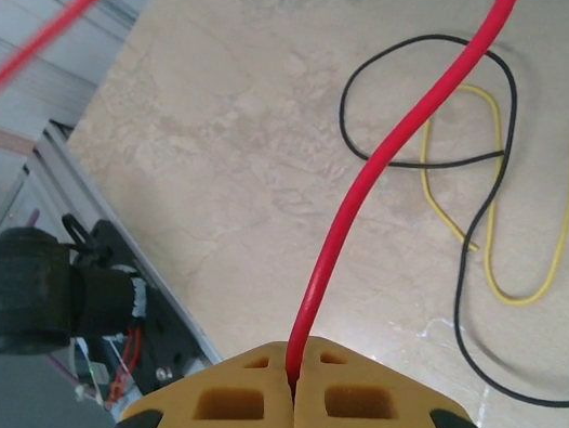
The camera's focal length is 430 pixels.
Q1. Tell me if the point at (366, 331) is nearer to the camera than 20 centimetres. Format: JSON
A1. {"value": false}

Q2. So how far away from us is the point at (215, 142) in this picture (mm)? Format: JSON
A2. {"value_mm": 401}

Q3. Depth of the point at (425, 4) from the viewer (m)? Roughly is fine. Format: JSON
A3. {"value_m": 0.31}

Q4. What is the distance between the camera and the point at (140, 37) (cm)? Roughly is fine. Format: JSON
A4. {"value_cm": 51}

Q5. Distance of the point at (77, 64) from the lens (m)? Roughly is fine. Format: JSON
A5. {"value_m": 0.57}

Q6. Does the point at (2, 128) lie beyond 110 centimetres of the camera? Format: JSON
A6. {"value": false}

